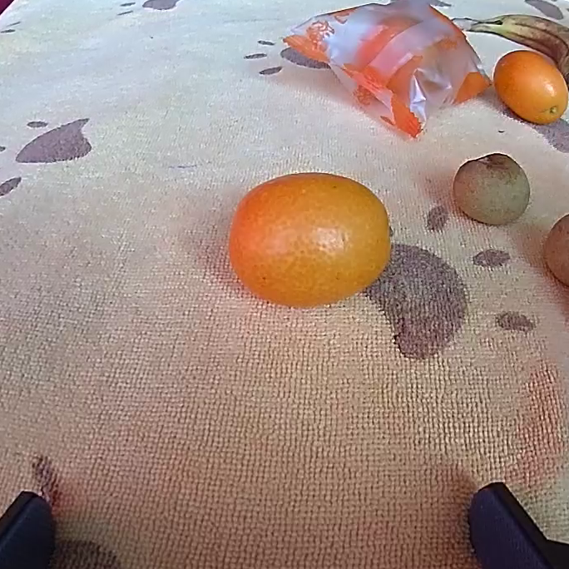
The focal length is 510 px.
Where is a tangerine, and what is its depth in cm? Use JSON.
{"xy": [312, 239], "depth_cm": 12.7}
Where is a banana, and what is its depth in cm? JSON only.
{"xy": [561, 44], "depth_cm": 26.3}
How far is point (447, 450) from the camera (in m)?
0.120
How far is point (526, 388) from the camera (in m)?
0.129
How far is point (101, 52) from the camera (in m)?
0.288
